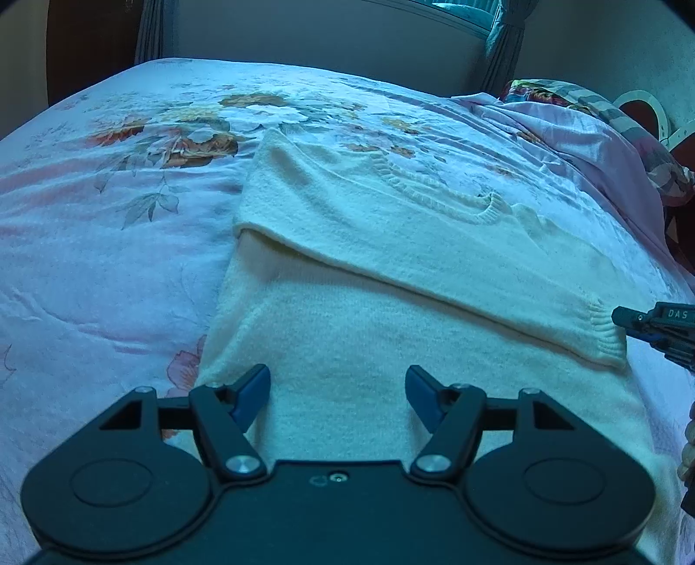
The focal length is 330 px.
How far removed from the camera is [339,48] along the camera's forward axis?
1.36 meters

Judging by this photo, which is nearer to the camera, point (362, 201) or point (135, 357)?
point (135, 357)

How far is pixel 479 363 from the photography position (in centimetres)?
18.7

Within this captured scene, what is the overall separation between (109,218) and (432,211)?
1.001 ft

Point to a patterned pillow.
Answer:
(627, 126)

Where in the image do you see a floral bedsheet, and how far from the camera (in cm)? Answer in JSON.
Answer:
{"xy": [109, 261], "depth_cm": 18.9}

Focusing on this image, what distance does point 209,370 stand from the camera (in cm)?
14.8

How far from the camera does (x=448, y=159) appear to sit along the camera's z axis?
0.45 m

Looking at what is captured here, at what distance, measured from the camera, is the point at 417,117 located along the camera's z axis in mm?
610

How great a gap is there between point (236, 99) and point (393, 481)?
2.018 feet

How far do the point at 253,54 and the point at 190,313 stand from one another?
1781 mm

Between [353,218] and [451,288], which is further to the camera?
[353,218]

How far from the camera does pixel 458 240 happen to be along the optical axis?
0.28 m

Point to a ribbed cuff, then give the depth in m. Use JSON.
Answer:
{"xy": [604, 343], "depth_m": 0.229}

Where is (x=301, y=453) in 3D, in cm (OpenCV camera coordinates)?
(-1.7, 7.1, 13.1)

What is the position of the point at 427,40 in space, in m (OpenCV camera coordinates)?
(0.489, -1.408, 1.328)

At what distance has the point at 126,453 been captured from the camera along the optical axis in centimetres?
5.4

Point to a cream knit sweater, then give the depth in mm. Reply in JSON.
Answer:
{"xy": [391, 261], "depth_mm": 229}

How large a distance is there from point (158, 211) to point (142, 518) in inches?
10.08

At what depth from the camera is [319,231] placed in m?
0.23

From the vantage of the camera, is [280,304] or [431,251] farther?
[431,251]
